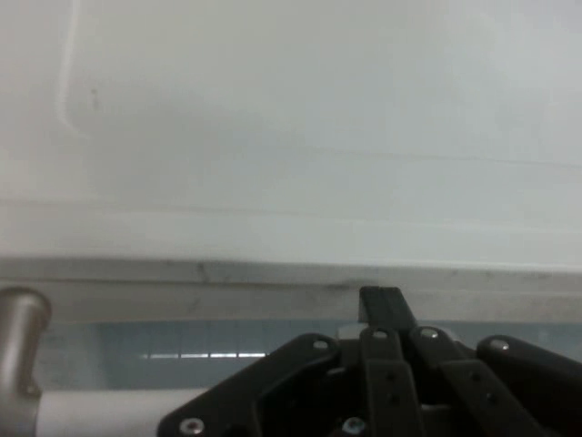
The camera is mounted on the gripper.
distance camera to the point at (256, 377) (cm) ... 12
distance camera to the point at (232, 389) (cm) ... 11
